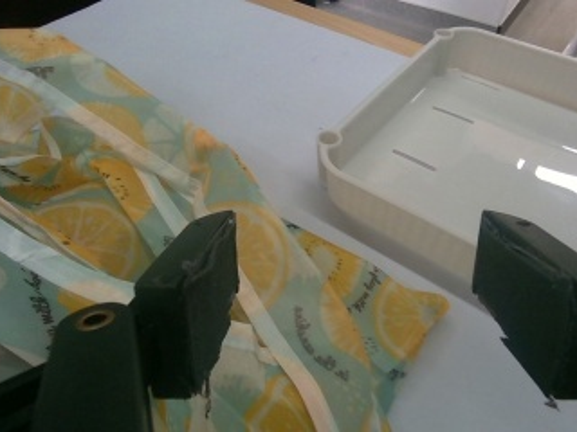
Compute the depth of the bag at pixel (78, 216) in camera coordinates.
A) 0.409 metres
B) 0.179 metres
C) 0.270 metres

B

Compute the depth of the strap at pixel (264, 315) in camera coordinates.
A) 0.148 metres
B) 0.049 metres
C) 0.028 metres
D) 0.085 metres

A

Compute the depth of the spot at pixel (435, 386) in camera coordinates.
A) 0.311 metres
B) 0.518 metres
C) 0.112 metres
D) 0.187 metres

D

